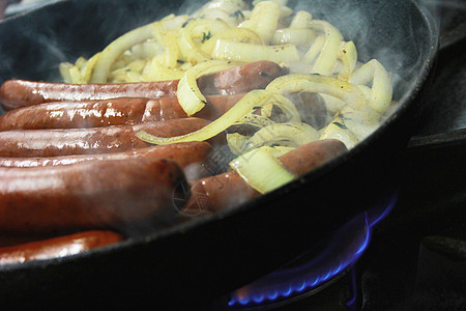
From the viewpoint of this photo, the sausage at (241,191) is 35.4 centimetres away.
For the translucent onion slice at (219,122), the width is 0.9 centimetres.
